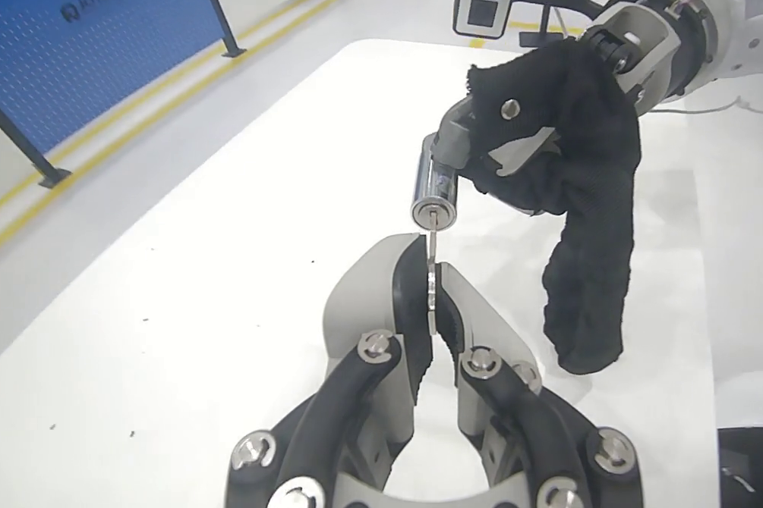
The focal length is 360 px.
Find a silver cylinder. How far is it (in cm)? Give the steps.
Location: (436, 185)
Edge pixels: (415, 182), (456, 182)
Size in the image = 456 - 415 = 41 px
Real size ≈ 1.6 cm
Depth = focal length · real size / size in the image = 360 · 1.6 / 41 = 14.0 cm
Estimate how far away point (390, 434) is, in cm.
9.5
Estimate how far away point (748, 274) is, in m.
1.108
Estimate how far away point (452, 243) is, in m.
0.360
